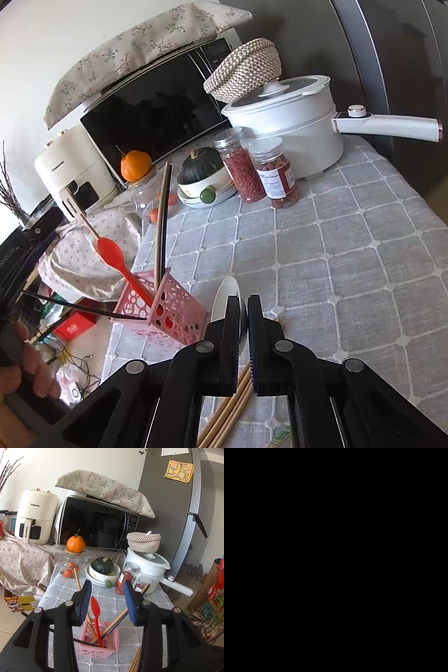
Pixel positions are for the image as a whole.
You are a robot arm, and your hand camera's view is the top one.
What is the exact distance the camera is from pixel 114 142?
534mm

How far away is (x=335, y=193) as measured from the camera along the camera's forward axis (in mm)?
360

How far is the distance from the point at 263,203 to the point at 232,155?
4.38 inches

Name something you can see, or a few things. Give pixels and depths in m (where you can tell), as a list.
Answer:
- white electric pot [291, 130]: 0.354 m
- white spoon [223, 297]
- red spoon [111, 256]: 0.247 m
- holder [165, 311]: 0.237 m

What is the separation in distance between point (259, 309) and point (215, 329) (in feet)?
0.080

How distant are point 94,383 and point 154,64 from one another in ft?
3.672

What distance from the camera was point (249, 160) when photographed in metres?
0.404

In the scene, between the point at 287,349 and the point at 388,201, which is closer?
the point at 287,349

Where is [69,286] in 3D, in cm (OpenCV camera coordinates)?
(-55.3, 20.1, 64.5)

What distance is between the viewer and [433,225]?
21.7cm

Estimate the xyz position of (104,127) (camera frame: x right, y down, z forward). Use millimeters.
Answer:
(-320, -260, 502)

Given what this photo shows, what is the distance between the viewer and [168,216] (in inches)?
22.51

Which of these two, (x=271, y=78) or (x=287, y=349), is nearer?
(x=287, y=349)

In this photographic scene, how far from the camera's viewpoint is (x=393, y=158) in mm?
428

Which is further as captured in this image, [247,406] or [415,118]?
[415,118]

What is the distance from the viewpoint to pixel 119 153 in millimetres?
553

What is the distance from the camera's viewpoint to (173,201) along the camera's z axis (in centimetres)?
60.0

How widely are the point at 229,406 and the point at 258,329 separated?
7.32 inches
